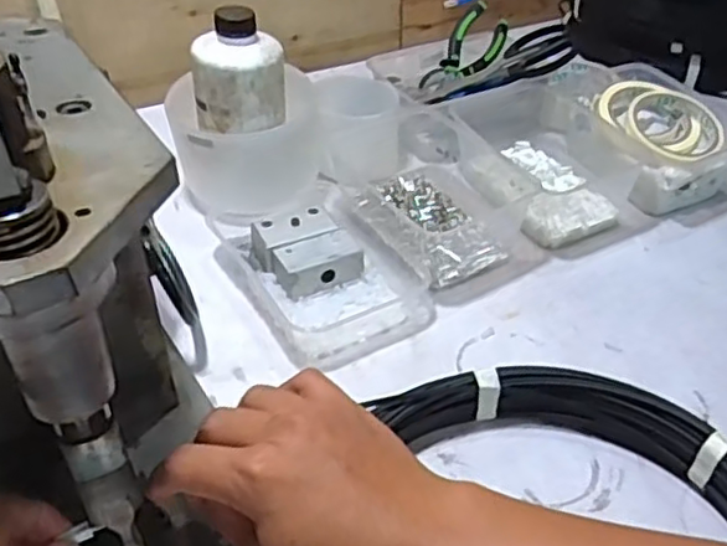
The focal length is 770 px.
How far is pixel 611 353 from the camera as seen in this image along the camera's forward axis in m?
0.55

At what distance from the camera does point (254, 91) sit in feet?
2.02

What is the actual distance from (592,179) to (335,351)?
344 mm

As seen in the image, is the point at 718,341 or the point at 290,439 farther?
the point at 718,341

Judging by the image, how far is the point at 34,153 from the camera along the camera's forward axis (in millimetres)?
315

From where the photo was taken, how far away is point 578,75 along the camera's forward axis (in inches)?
32.85

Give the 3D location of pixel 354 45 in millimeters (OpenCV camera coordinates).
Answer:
(-10, -316, 1065)

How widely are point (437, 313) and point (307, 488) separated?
10.69 inches

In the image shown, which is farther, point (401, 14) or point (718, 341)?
point (401, 14)

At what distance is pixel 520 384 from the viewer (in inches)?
18.86

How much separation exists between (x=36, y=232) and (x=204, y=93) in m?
0.35

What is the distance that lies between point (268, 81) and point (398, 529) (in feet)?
1.30

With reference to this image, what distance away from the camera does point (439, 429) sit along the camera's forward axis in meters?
0.51

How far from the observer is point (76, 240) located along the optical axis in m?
0.29

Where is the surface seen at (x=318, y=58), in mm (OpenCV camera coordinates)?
(-59, -292, 1054)

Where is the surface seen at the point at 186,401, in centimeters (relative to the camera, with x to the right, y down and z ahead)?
(-11.0, 8.1, 50.7)

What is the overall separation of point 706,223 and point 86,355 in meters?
0.55

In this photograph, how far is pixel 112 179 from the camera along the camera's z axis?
32.3 centimetres

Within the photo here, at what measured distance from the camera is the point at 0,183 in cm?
27.4

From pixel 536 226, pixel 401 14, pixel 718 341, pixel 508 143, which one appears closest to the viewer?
pixel 718 341

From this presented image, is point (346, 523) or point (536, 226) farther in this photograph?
point (536, 226)

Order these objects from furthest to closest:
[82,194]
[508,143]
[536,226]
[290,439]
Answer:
[508,143] > [536,226] > [290,439] > [82,194]

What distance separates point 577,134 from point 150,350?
470 millimetres
